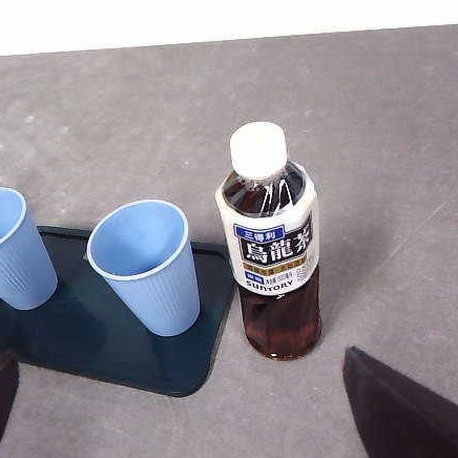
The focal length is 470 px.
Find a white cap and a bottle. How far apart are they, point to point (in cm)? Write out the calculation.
White cap: at (257, 142), depth ~ 26.4 cm
Bottle: at (267, 199), depth ~ 27.4 cm
Gap in the image plane ~ 3.1 cm
Depth gap = 27.4 - 26.4 = 1.0 cm
Distance = sqrt(gap in the image plane**2 + depth gap**2) = sqrt(3.1**2 + 1.0**2) = 3.3 cm
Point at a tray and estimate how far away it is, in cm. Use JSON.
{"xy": [82, 333], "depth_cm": 45.2}
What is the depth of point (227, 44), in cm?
74.1
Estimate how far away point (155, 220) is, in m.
0.41
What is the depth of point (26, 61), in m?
0.84
